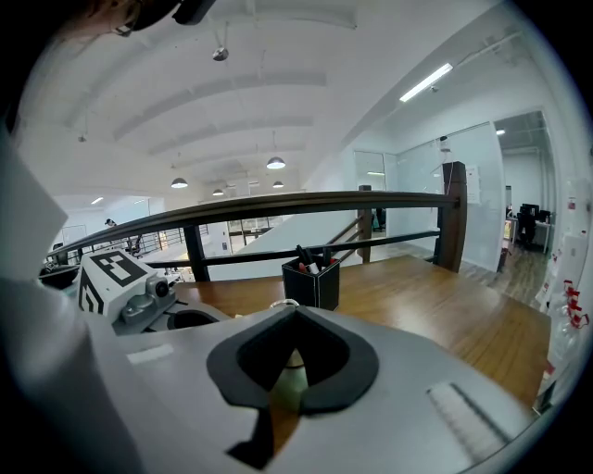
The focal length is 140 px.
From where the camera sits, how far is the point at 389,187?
10.808 feet

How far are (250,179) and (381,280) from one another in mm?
7099

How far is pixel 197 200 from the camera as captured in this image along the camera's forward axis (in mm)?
5842

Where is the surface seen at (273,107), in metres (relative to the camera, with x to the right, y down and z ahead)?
(-0.547, -3.343, 2.806)

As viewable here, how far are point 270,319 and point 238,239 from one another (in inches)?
292.69

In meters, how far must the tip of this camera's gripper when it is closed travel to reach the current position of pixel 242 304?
0.314

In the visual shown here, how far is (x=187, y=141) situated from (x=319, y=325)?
560.2 centimetres

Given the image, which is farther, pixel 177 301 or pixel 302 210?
pixel 302 210

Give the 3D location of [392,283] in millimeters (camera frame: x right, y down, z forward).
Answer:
(299, 142, 367)

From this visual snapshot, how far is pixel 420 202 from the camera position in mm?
598

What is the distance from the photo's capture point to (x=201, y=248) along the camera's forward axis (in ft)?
1.891

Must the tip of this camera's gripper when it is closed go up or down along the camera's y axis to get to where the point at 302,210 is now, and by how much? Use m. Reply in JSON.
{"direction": "up", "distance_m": 0.161}

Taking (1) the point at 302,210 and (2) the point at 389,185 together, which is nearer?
(1) the point at 302,210

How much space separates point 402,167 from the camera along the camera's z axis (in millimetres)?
3007

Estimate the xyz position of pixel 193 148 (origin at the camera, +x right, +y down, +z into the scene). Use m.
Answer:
(-3.501, -3.069, 3.689)

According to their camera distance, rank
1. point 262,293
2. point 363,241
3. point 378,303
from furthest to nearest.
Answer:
point 363,241 → point 262,293 → point 378,303

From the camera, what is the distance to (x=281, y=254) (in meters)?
0.597

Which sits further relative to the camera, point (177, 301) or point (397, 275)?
point (397, 275)

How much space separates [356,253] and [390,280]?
7.030ft

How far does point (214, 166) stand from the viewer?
530.2cm

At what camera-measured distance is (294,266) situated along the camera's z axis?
300mm

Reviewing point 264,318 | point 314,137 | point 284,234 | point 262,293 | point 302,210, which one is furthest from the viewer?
point 314,137

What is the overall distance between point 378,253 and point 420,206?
103.29 inches

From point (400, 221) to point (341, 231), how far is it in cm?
262.5

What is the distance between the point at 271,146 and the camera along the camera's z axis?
4.684 meters

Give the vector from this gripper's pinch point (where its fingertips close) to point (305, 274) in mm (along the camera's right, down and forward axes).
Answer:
(25, 12, 132)

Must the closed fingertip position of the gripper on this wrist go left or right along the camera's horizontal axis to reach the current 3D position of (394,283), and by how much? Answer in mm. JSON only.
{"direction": "right", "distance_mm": 310}
